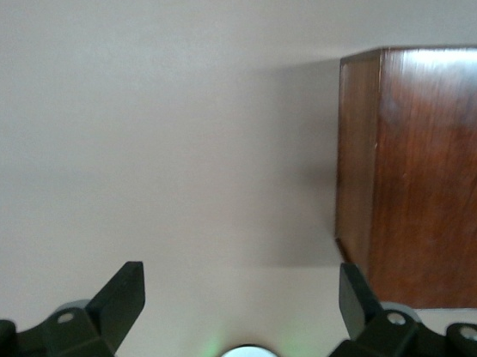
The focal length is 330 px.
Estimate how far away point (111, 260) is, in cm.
66.8
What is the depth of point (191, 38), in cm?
57.5
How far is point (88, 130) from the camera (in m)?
0.61
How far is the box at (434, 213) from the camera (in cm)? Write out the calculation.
Physical size: about 33.5 cm
Edge pixels: (434, 47), (434, 306)
Apparent size = 306 - 47 = 259 px
Distance from the camera = focal length * physical size / apparent size = 330 * 33.5 / 259 = 42.7 cm
